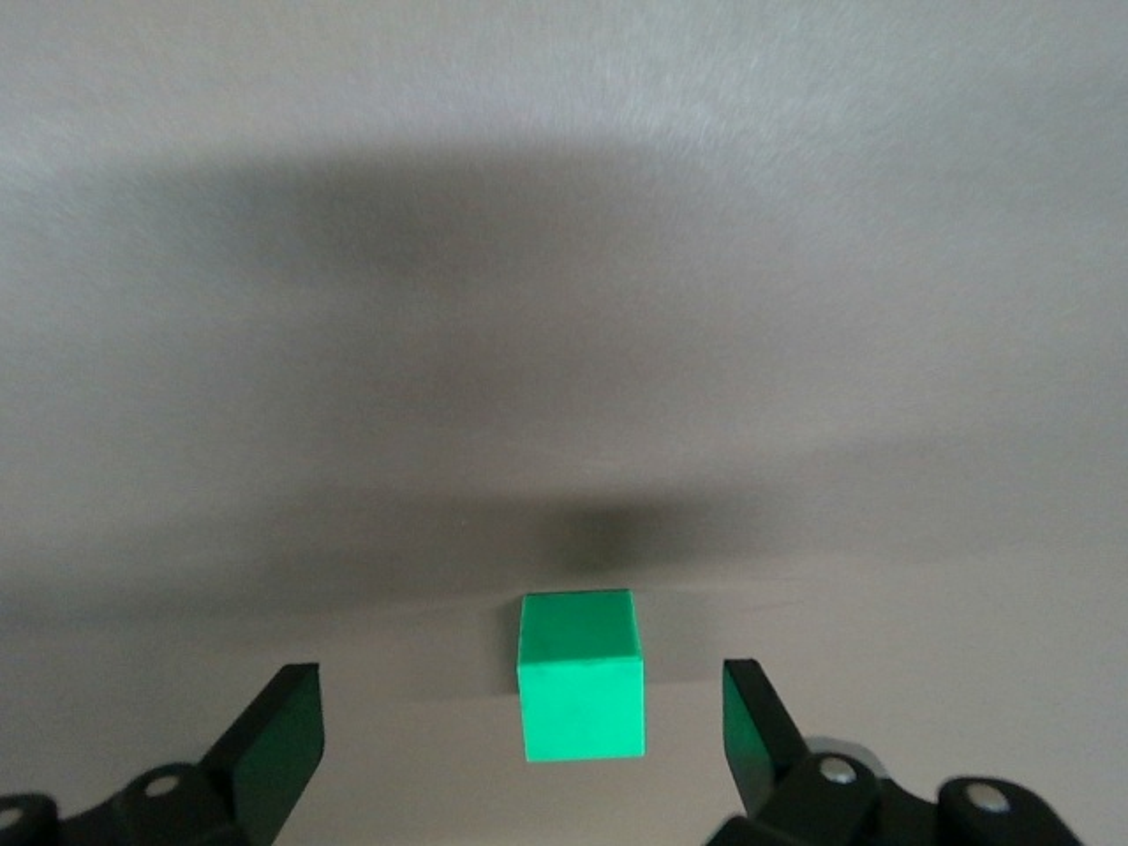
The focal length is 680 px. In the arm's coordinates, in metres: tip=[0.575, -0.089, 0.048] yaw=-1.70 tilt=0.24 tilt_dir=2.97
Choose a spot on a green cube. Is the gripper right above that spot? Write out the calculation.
Green cube: at (580, 700)
Going straight down, the gripper lands at: (534, 554)
Gap right in the picture ≈ 0.014 m
Gap up in the picture ≈ -0.026 m
Picture right, in the arm's axes = (cos(yaw), sin(yaw)) = (cos(-1.70), sin(-1.70)) = (-0.129, -0.992)
Picture up, in the arm's axes = (-sin(yaw), cos(yaw)) = (0.992, -0.129)
Move = gap right * picture right + gap up * picture up = 0.014 * (-0.129, -0.992) + (-0.026) * (0.992, -0.129) = (-0.028, -0.011) m
Target = tip + move = (0.575, -0.089) + (-0.028, -0.011) = (0.547, -0.100) m
Distance to move = sqrt((-0.028)^2 + (-0.011)^2) = 0.030 m
Lined up (within 0.02 m)? 0.030 >= 0.02, so no
